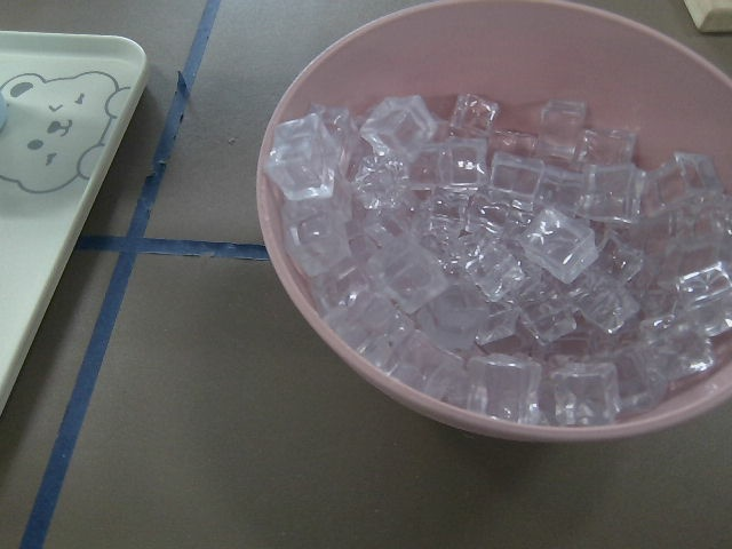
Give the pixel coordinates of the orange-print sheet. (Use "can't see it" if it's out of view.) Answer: can't see it
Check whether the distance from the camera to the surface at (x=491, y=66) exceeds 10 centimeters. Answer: Yes.
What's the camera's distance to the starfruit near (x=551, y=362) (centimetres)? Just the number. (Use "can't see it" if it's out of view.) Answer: can't see it
